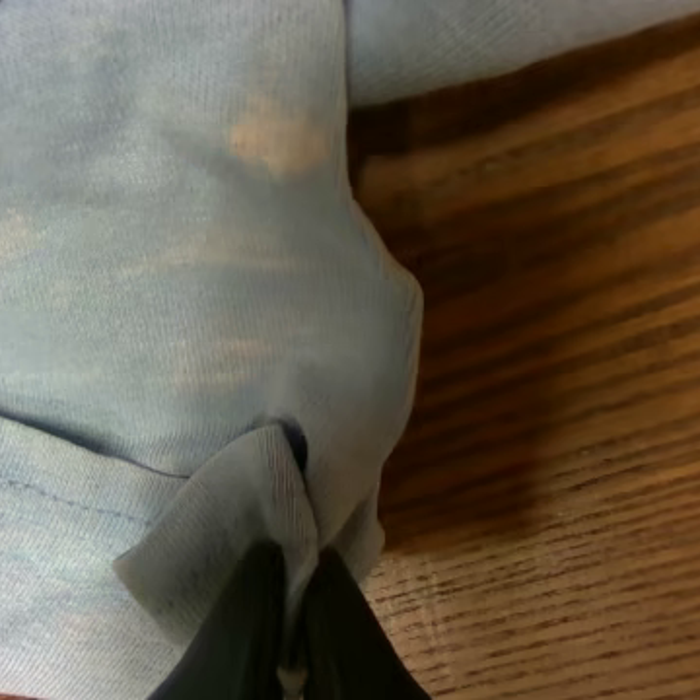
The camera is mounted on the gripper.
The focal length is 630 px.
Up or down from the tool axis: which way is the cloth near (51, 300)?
Up
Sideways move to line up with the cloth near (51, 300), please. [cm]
3.5 cm to the left
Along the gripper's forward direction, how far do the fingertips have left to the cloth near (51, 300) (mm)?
About 14 mm
